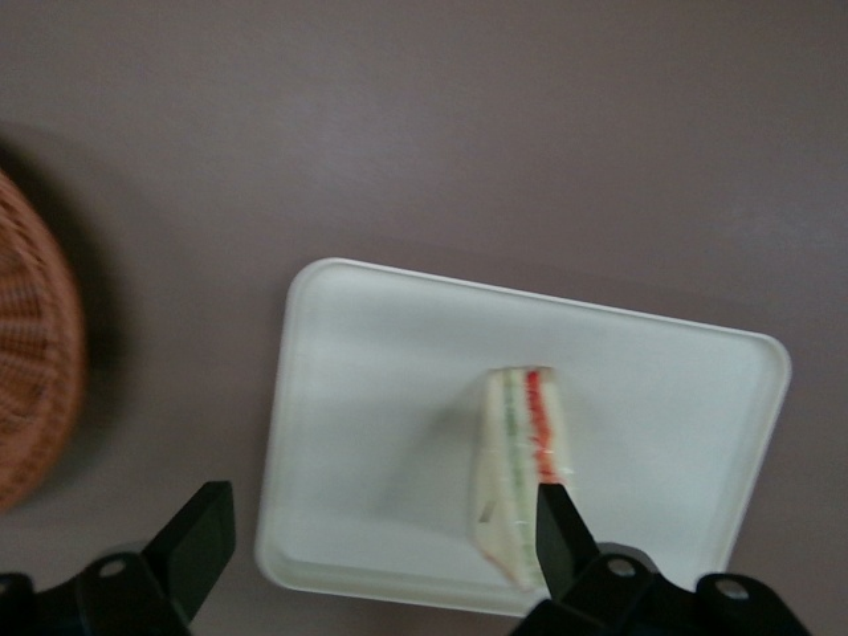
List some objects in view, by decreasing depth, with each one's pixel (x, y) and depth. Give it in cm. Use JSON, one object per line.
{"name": "white plastic tray", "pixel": [372, 444], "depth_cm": 39.2}
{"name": "brown wicker basket", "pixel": [41, 323], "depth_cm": 34.6}

